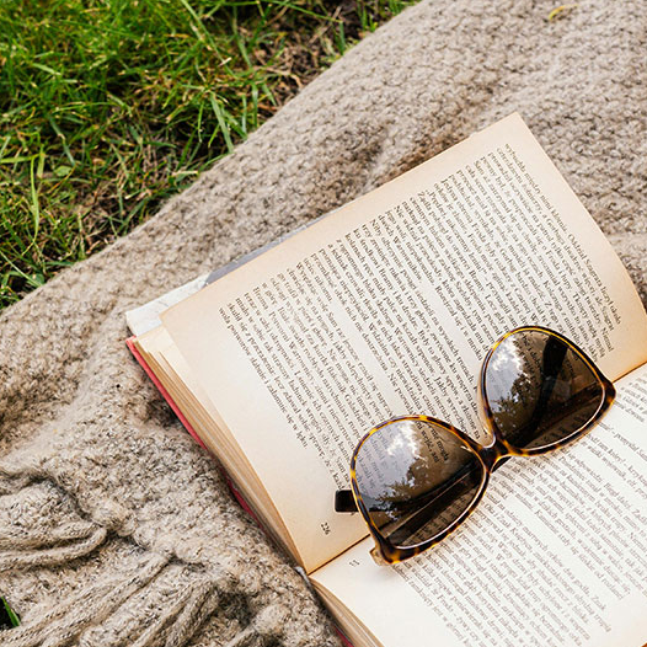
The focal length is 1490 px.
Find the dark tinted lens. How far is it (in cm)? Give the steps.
Position in the image: (416, 479)
Edges: (358, 497), (479, 460)
Size in pixels = sqrt((479 - 358)**2 + (497 - 460)**2) = 127 px
Actual size ~ 5.5 cm
Depth = focal length * actual size / size in pixels = 1490 * 5.5 / 127 = 64.5 cm
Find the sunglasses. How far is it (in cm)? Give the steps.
Position in the image: (454, 463)
Edges: (365, 519), (587, 357)
Size in pixels = sqrt((587 - 365)**2 + (519 - 357)**2) = 275 px
Actual size ~ 12.0 cm
Depth = focal length * actual size / size in pixels = 1490 * 12.0 / 275 = 65.0 cm
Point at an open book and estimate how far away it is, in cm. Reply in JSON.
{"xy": [550, 529], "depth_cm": 64.3}
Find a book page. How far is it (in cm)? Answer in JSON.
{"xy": [587, 550], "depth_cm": 63.3}
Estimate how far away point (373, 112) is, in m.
0.742
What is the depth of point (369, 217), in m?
0.680
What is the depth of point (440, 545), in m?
0.651
